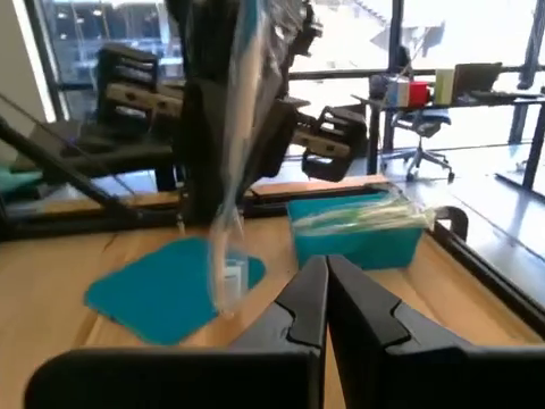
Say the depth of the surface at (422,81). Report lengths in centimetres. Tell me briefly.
Approximately 218 centimeters.

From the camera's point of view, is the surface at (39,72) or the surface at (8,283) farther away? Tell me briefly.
The surface at (39,72), by depth.

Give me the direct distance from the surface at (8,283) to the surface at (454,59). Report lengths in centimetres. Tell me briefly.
Straight line: 396 centimeters.

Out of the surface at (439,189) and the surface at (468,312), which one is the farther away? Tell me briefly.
The surface at (439,189), I'd say.

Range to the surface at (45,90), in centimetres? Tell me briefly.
Maybe 322 centimeters.

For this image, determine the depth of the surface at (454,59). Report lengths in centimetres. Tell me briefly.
Roughly 348 centimeters from the viewpoint.

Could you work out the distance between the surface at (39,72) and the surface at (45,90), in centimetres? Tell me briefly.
approx 15 centimeters

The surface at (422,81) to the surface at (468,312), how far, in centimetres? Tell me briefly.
Somewhere around 208 centimeters.

